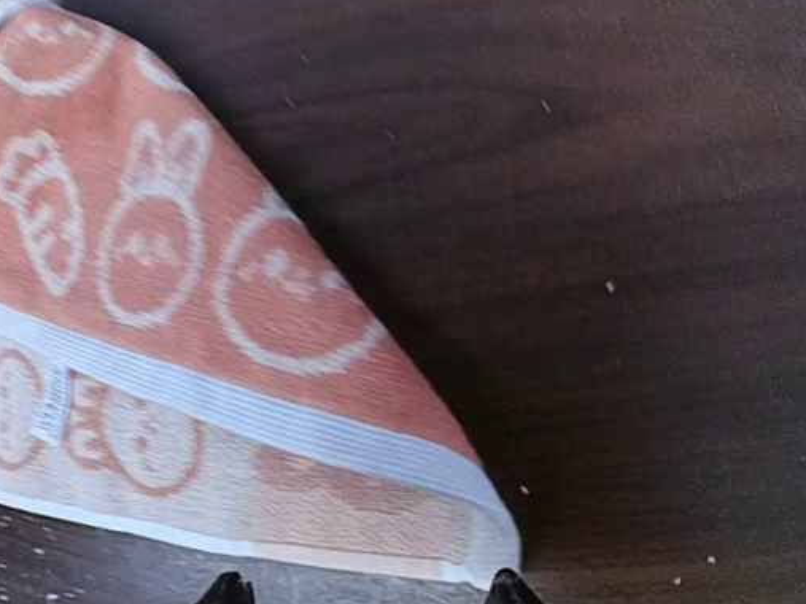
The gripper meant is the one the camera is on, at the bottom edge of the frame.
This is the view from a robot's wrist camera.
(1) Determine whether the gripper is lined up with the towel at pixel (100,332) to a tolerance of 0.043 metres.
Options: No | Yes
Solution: No
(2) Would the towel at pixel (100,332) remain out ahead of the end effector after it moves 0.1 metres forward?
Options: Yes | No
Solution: No
